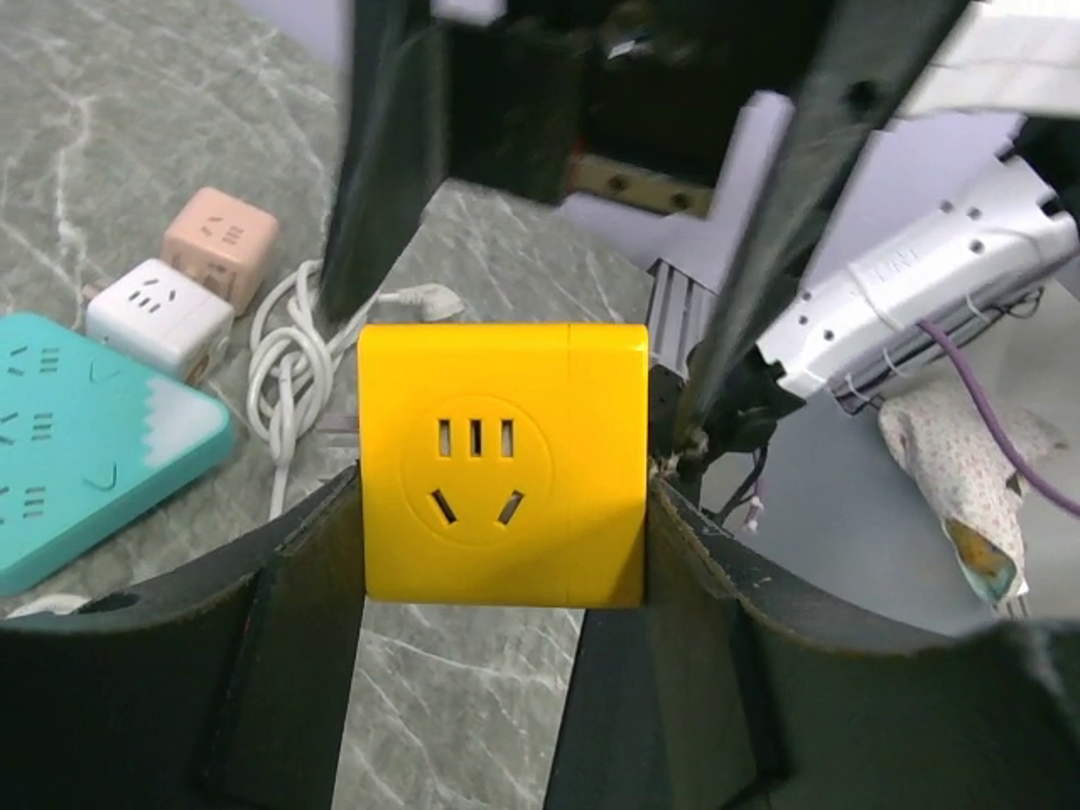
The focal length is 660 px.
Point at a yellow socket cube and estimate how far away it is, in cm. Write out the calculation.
Position in the image: (503, 464)
Edges: (361, 466), (647, 466)
Span in the image = 647 - 361 = 286 px
Real span ≈ 5.7 cm
Depth = focal length * real span / span in the image = 660 * 5.7 / 286 = 13.2 cm
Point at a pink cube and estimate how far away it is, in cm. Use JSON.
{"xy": [220, 242], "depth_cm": 42.1}
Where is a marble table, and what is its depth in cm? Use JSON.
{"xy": [135, 102], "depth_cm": 52.8}
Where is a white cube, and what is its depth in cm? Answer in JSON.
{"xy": [157, 316], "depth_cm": 37.2}
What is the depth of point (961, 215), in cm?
40.8
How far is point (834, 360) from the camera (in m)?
0.46
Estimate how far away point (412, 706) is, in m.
0.38
